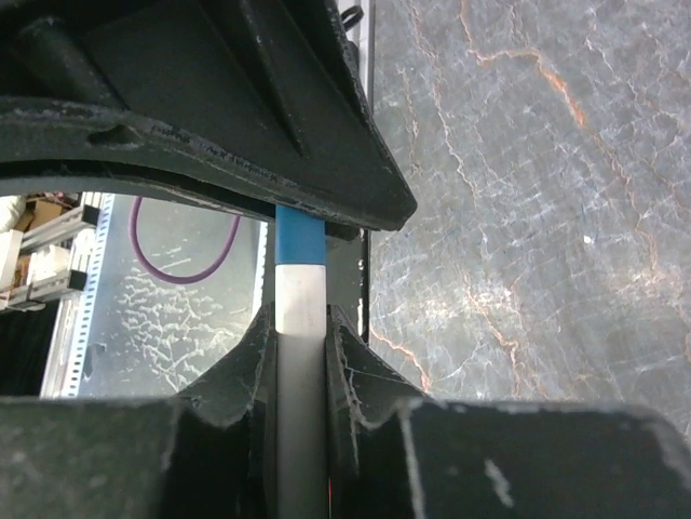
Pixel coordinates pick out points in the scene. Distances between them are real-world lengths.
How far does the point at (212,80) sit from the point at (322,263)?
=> 5.1 cm
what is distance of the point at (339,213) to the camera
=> 11.6 cm
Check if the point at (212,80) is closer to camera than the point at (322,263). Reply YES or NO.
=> YES
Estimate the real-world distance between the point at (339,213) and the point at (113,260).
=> 63.0 cm
